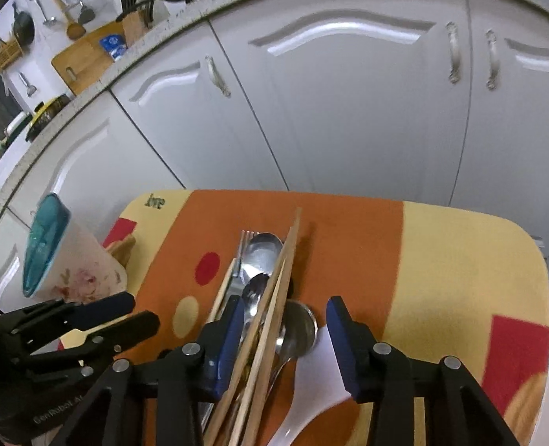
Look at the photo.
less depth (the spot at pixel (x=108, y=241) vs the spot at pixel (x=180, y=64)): The spot at pixel (x=108, y=241)
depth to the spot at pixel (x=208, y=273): 9.0 inches
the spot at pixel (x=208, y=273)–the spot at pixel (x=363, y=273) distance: 5.7 inches
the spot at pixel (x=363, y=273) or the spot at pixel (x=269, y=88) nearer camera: The spot at pixel (x=363, y=273)
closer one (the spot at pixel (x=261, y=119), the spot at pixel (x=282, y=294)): The spot at pixel (x=282, y=294)
